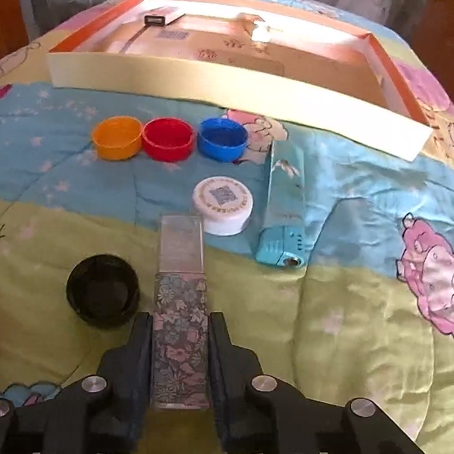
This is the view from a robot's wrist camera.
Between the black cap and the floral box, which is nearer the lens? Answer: The floral box
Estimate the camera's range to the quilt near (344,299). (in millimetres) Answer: ~134 millimeters
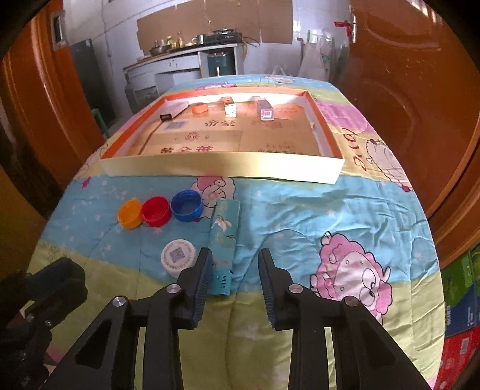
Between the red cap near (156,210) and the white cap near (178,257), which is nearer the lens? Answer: The white cap
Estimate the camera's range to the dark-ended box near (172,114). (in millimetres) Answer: ~294 millimeters
